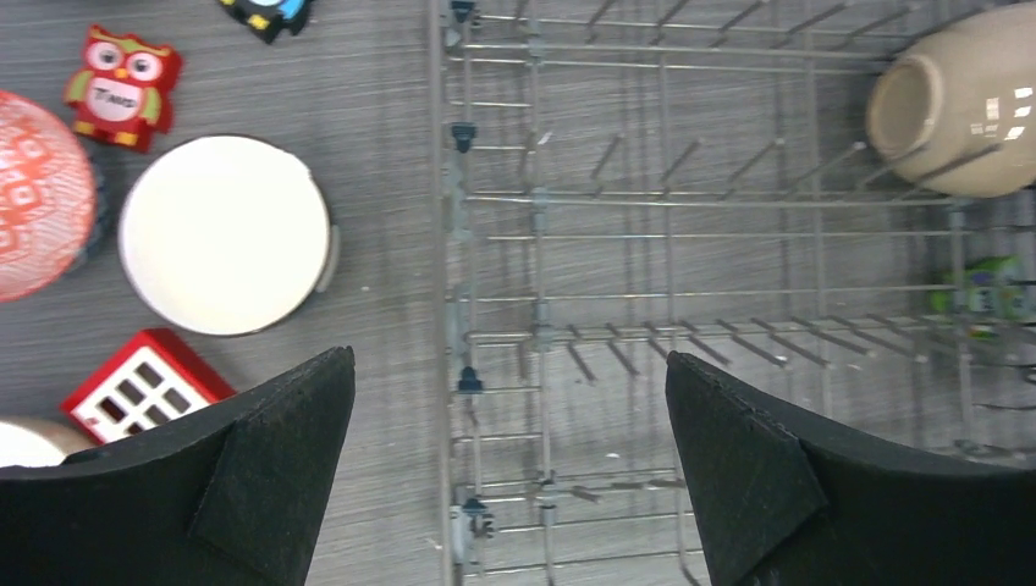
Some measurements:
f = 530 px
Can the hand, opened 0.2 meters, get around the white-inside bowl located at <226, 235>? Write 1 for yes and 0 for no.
1
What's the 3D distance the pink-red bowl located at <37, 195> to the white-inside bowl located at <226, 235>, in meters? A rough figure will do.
0.11 meters
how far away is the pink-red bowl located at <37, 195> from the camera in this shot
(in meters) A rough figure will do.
0.29 meters
